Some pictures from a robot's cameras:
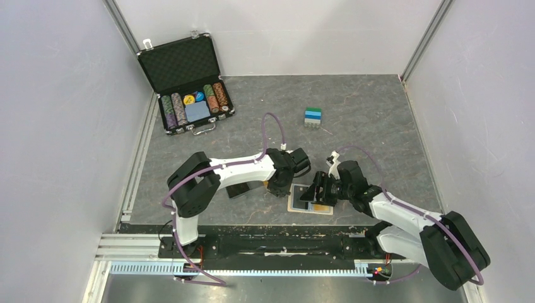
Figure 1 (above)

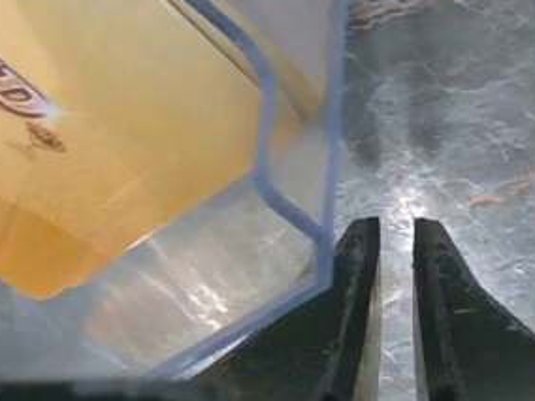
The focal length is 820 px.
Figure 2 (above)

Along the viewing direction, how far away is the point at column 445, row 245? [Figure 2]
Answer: 12.6 centimeters or so.
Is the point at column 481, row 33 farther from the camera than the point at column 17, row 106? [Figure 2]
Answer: Yep
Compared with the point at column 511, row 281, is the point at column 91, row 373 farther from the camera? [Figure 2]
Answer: Yep
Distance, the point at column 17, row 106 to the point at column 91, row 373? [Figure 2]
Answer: I get 11.4 centimeters.
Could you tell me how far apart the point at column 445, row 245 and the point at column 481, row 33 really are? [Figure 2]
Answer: ~3.7 centimeters
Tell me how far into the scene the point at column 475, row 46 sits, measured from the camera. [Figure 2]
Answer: Roughly 13.4 centimeters.
